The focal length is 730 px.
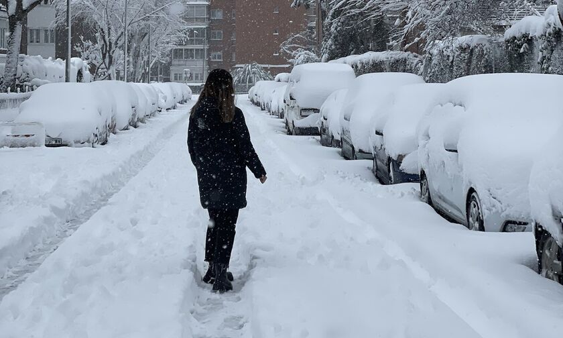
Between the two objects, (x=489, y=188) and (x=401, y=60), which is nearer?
(x=489, y=188)

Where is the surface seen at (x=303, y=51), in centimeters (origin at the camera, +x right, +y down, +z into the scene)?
(171, -926, 5738)

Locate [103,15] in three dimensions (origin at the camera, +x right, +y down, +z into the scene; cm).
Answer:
(-1256, -1085, 5144)

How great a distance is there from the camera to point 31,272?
6527 millimetres

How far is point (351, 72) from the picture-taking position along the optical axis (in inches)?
941

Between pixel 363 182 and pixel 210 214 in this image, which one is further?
pixel 363 182

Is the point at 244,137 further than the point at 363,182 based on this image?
No

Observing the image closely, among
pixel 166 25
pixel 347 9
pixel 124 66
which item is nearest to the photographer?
pixel 347 9

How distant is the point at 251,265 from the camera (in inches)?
264

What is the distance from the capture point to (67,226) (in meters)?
8.80

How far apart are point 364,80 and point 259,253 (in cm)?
1062

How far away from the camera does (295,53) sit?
196 feet

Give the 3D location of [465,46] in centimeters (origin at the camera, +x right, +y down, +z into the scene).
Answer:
(544, -362, 2156)

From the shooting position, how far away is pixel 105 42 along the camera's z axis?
1945 inches

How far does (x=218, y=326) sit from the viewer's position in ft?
16.6

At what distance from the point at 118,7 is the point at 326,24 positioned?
16811 mm

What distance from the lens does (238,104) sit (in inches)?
2378

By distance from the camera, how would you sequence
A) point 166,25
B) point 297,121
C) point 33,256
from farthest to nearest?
point 166,25 → point 297,121 → point 33,256

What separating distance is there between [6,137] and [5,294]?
43.8 feet

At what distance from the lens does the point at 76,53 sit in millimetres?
75562

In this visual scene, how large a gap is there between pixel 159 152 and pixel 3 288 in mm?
12349

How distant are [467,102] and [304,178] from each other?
4602mm

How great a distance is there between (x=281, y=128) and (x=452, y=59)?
8674 millimetres
